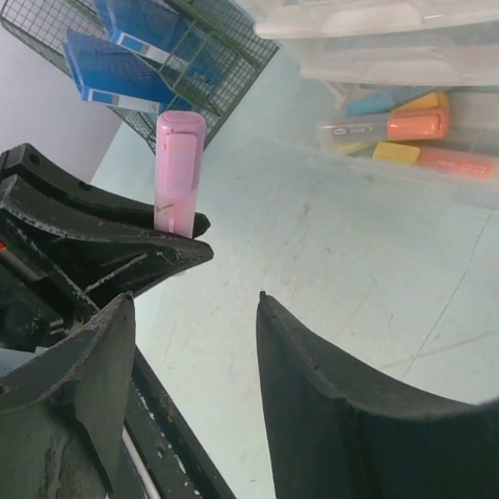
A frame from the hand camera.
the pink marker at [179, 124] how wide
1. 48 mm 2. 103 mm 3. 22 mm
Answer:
3
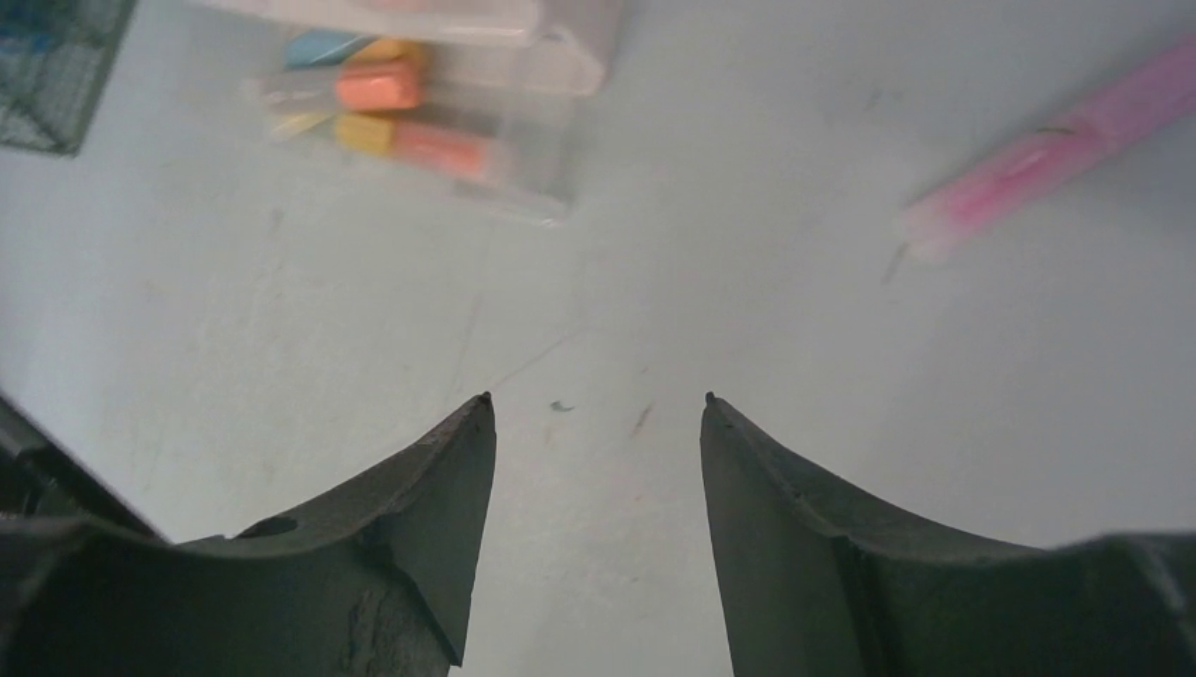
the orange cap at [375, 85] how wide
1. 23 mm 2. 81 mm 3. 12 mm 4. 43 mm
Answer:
1
